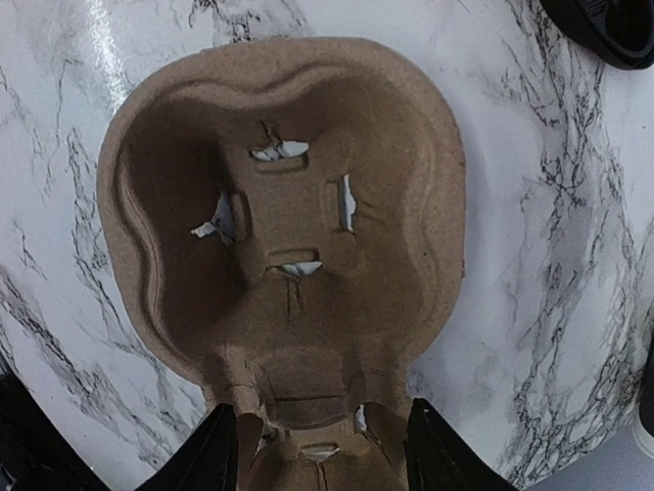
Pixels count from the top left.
Query: please estimate depth for the surface at 318,161
Result: About 4.9 in from the camera.
Query: What's the z-distance of the surface at 268,318 from the camera?
Result: Estimated at 4.5 in.
Query: the camera and the cup carrier at 286,205 less than 2 in apart? Return a boolean.
Result: false
Query: What distance is the surface at 82,250 from the camera at?
Result: About 5.3 in from the camera.
Query: From the camera, how far is the surface at 68,134?
Result: The depth is 4.7 in.
Query: Report the point-to-point distance between the cup carrier at 286,205 and the surface at 496,273.
Result: About 3.9 in.
Query: Estimate how far from the lens the surface at 496,273 is.
Result: The surface at 496,273 sits about 5.8 in away.
Query: The surface at 348,21 is it farther from camera than the surface at 533,318? Return a boolean.
Result: false
